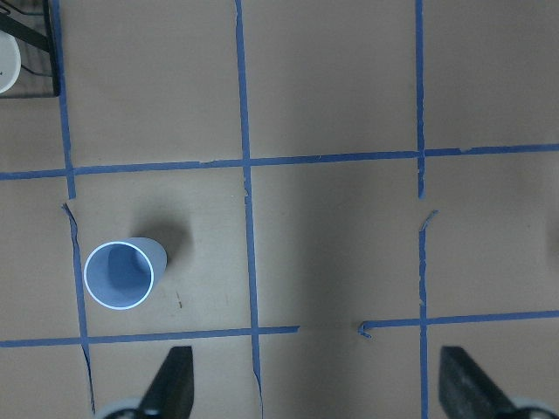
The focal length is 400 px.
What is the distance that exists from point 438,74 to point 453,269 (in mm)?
272

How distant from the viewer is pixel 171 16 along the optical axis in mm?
536

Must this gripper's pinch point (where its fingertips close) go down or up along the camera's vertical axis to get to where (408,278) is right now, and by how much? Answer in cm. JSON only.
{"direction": "down", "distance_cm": 4.0}

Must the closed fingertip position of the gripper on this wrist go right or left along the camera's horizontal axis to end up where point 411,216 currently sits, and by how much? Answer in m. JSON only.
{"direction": "right", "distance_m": 0.168}

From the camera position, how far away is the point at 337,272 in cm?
57.2

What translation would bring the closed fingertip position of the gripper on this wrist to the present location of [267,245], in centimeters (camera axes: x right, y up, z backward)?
(-3.4, 0.7, -40.6)

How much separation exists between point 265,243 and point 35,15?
1.403ft

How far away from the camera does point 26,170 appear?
550mm

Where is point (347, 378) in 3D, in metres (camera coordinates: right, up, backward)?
(0.092, -0.246, -0.585)

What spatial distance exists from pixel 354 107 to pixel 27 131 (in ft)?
1.457

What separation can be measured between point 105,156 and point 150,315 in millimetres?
230

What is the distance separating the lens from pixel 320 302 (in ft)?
1.886

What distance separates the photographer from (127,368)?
57.8 cm

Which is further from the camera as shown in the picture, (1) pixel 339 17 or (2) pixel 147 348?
(2) pixel 147 348

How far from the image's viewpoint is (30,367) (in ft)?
1.884

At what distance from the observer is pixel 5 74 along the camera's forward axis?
456mm

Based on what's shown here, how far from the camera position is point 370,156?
0.558m

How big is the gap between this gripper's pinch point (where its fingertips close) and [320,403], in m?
0.485

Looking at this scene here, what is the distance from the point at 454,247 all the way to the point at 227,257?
1.053ft

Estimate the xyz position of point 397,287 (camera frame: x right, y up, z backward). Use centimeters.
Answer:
(16.3, -11.2, -57.5)

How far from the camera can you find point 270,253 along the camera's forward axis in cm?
56.7

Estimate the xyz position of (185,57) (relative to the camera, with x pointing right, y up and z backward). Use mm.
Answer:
(-131, 203, -541)

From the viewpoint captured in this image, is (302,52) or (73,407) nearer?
(302,52)

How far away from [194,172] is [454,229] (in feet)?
1.222
